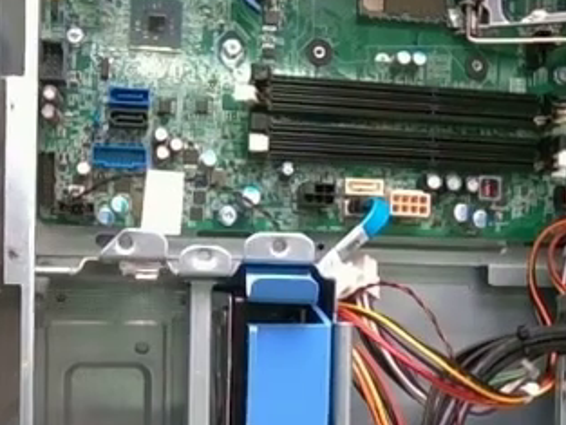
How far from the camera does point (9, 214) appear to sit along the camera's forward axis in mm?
151

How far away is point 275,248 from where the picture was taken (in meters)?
0.171

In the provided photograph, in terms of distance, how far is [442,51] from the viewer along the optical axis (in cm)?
33.5

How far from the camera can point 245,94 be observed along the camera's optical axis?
30.6 centimetres

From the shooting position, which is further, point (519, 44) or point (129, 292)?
point (519, 44)

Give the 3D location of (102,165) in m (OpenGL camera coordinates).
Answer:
(-0.075, 0.019, -0.298)

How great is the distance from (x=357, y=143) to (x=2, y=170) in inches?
7.55

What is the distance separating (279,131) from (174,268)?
0.152 metres

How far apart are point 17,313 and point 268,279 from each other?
56 millimetres

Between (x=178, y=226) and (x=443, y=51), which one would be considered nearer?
(x=178, y=226)

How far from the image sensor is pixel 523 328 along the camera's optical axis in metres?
0.288

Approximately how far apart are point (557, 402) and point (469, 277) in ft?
0.245

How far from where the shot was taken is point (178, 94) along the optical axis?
0.310m

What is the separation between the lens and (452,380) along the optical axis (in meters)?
0.257

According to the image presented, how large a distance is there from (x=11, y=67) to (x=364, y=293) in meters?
0.192

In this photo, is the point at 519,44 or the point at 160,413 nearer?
the point at 160,413

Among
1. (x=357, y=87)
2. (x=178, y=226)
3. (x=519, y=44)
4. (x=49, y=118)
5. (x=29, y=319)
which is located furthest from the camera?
(x=519, y=44)

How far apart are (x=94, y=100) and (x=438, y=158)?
151mm

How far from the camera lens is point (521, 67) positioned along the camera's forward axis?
0.343 metres

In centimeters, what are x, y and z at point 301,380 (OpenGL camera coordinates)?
(0.4, -4.1, -16.9)

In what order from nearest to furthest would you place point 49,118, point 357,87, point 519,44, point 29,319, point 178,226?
point 29,319 < point 178,226 < point 49,118 < point 357,87 < point 519,44

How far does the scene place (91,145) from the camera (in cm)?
30.0

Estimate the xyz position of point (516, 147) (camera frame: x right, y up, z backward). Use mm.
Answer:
(106, 29, -332)
